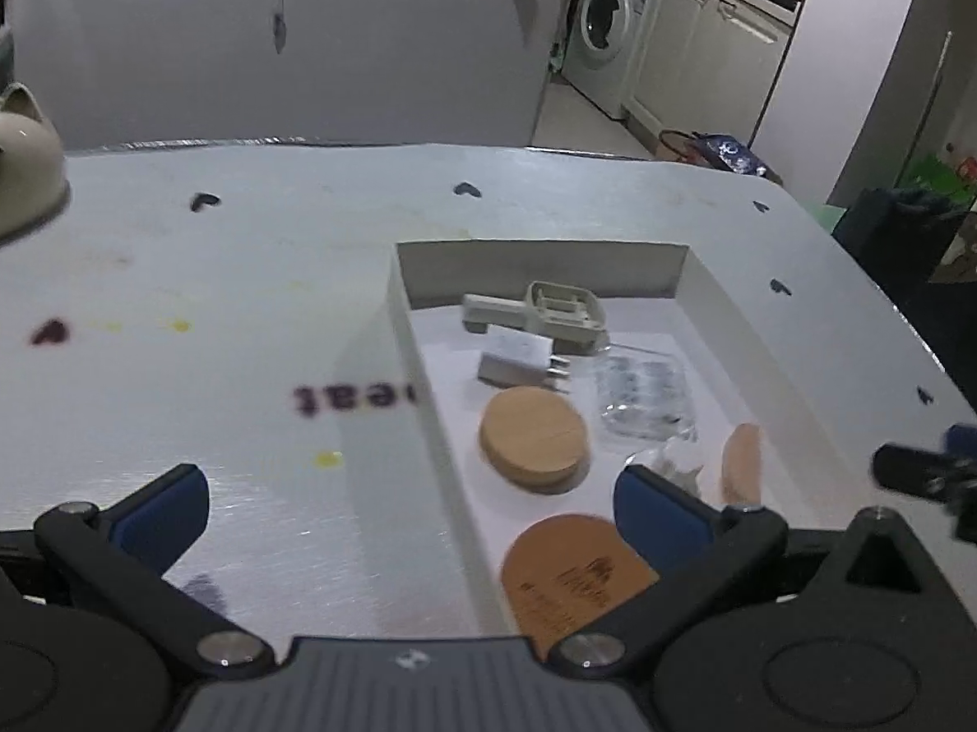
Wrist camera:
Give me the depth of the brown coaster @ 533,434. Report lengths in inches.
14.2 in
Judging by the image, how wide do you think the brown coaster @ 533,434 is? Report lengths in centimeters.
6.9 cm
